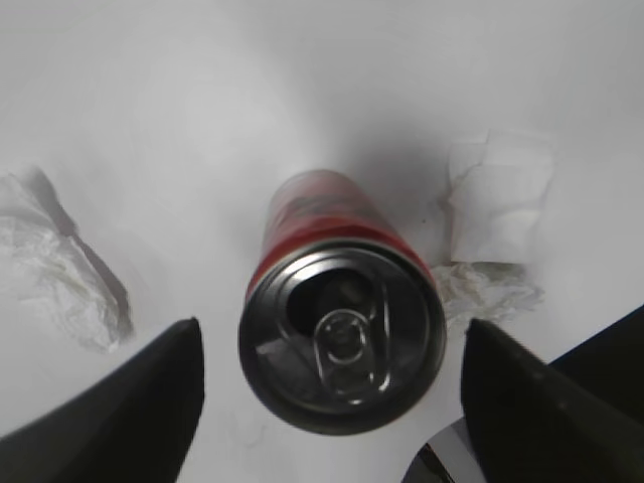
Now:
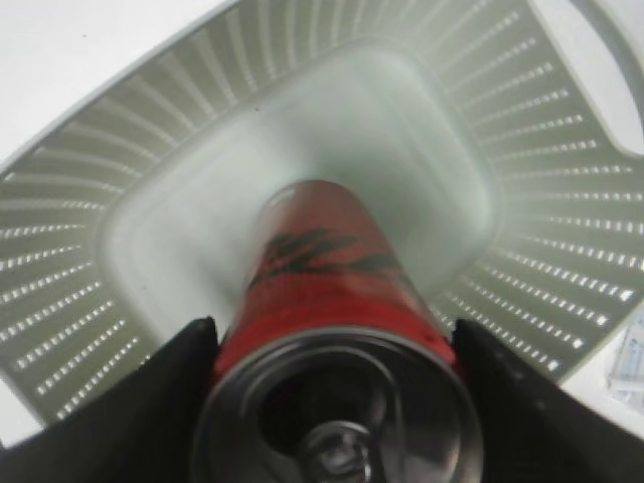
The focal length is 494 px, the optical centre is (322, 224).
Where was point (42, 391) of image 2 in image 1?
out of view
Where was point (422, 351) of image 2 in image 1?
moved
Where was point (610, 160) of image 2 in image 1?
out of view
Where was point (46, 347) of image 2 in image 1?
out of view
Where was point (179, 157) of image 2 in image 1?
out of view
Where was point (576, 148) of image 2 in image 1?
out of view
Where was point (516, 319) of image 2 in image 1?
out of view
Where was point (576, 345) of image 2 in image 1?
out of view
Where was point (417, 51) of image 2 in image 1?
out of view
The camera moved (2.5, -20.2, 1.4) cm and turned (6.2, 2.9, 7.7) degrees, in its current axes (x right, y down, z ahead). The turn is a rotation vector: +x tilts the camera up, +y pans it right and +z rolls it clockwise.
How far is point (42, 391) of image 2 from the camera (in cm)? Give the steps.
Match in image 1: out of view, so can't triangulate
Estimated depth ≈ 15.9 cm
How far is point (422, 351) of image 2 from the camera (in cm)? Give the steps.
Match in image 1: it moved, so can't triangulate
Estimated depth ≈ 9.1 cm
